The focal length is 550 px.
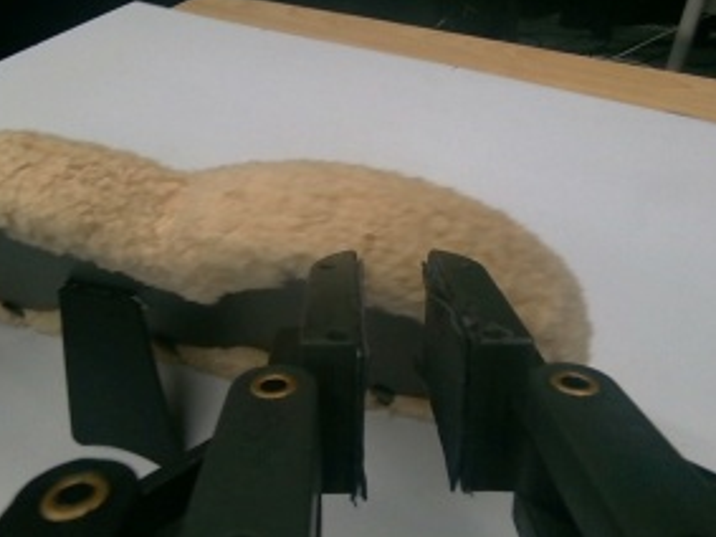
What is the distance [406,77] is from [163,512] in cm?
39.8

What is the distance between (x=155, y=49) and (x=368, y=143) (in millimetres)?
271

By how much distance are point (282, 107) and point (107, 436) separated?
0.879 feet

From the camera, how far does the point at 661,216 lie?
0.287m

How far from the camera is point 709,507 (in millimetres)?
52

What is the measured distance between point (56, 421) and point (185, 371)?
0.055 metres

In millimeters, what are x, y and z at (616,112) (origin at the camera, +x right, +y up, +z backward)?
(168, 102, -361)

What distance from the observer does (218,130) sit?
0.384 meters

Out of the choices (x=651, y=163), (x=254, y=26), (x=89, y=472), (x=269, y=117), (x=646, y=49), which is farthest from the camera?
(x=646, y=49)

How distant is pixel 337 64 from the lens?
445 millimetres

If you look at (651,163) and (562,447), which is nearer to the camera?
(562,447)

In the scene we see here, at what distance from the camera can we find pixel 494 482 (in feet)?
0.271

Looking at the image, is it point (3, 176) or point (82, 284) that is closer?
point (3, 176)

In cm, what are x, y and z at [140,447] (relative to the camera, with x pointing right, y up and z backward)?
(-8.2, -6.7, -20.5)

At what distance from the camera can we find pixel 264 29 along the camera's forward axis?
0.546 metres

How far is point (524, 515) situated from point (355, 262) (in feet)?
0.175

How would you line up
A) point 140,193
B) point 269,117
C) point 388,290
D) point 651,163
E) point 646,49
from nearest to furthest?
point 388,290 < point 140,193 < point 651,163 < point 269,117 < point 646,49

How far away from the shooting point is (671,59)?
5.071ft

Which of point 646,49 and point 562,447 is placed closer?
point 562,447

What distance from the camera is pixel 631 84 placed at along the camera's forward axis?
0.409m

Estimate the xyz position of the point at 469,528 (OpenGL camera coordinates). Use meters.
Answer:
(0.037, -0.087, -0.186)

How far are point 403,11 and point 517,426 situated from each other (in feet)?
6.029

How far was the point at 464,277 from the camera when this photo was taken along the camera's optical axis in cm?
9.5
